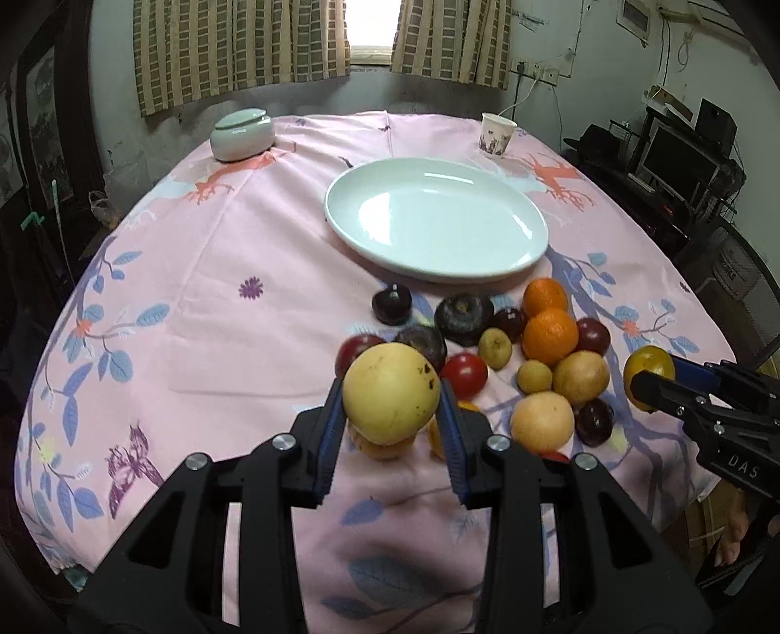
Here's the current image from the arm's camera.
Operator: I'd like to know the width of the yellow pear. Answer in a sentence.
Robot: The breadth of the yellow pear is about 3.5cm.
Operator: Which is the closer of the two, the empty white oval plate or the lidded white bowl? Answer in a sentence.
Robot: In the comparison between the empty white oval plate and the lidded white bowl, the closer to the camera is the empty white oval plate.
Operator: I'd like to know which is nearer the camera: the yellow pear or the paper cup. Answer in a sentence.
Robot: Comparing how far the yellow pear and the paper cup are from the camera, the nearer is the yellow pear.
